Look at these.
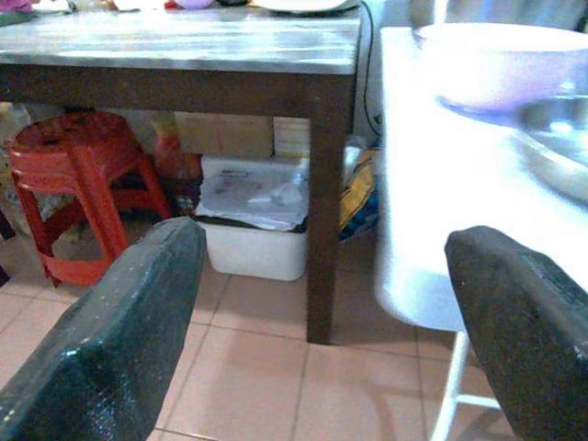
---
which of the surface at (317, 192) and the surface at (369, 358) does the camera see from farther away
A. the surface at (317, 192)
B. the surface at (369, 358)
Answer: B
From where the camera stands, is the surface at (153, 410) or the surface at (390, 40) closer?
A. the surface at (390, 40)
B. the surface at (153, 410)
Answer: B
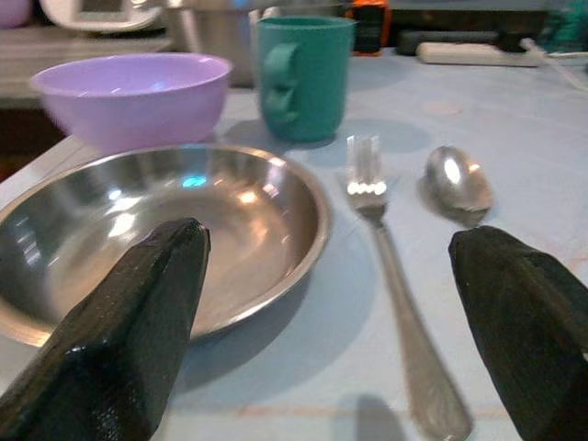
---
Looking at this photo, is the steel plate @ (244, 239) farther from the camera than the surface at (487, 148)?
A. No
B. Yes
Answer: A
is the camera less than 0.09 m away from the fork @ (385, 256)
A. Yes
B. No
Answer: B
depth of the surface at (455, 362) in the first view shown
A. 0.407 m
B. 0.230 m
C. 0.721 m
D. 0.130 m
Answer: C
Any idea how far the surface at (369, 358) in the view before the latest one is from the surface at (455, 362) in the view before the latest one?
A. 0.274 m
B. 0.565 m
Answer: A
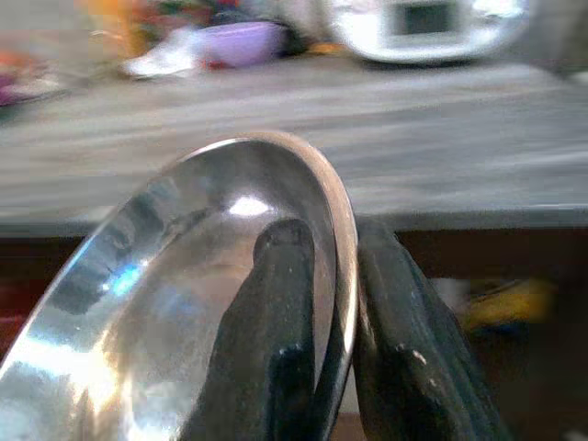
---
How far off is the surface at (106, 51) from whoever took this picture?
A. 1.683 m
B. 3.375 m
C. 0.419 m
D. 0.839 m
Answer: D
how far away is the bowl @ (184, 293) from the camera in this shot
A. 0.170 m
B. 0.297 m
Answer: A
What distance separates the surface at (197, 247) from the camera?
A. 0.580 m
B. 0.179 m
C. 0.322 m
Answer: B
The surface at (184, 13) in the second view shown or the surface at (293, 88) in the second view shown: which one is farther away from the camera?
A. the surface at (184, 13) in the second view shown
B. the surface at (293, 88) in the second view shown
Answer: A
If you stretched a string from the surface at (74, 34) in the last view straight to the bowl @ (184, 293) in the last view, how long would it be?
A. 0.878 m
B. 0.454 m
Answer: A
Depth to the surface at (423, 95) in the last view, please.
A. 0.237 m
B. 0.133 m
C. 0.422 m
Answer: C
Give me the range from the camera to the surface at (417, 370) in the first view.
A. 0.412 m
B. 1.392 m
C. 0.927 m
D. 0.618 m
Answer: C
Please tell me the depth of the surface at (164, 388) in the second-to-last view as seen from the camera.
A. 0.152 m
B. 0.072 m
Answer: B
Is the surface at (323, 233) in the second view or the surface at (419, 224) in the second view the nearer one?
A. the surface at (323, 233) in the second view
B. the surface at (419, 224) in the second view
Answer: A
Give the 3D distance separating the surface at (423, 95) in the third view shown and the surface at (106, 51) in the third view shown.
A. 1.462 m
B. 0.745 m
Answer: B
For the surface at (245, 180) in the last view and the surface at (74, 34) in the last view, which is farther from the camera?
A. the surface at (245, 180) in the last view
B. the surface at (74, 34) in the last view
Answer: B
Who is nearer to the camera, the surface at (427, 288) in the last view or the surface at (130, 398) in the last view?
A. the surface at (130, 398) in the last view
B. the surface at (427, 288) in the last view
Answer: B
